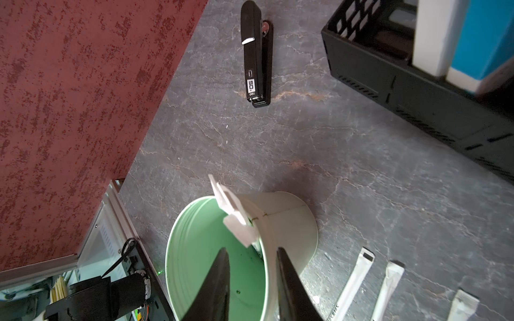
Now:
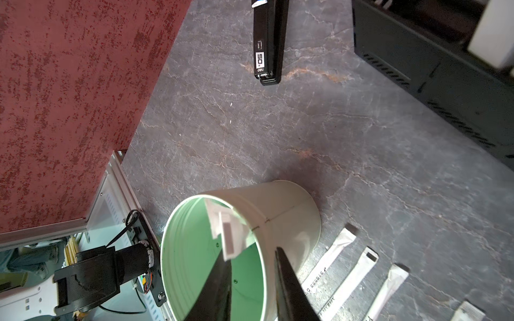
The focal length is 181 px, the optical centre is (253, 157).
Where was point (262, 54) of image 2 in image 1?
[252, 80]
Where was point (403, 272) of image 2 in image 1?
[399, 268]
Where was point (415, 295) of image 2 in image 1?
[413, 290]
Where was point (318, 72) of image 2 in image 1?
[302, 93]
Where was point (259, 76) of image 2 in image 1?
[251, 99]
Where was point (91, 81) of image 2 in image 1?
[94, 114]
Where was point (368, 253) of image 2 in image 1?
[364, 253]
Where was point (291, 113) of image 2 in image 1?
[281, 130]
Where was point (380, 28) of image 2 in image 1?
[346, 54]
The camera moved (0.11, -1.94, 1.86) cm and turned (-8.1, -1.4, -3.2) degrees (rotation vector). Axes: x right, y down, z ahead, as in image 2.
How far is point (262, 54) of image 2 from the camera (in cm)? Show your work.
Match in image 1: (252, 80)
Lens distortion: small, but non-square pixels can throw off triangulation
Estimated depth ≈ 24.8 cm
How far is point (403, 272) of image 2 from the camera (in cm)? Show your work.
Match in image 1: (399, 268)
Lens distortion: small, but non-square pixels can throw off triangulation
Estimated depth ≈ 19.0 cm
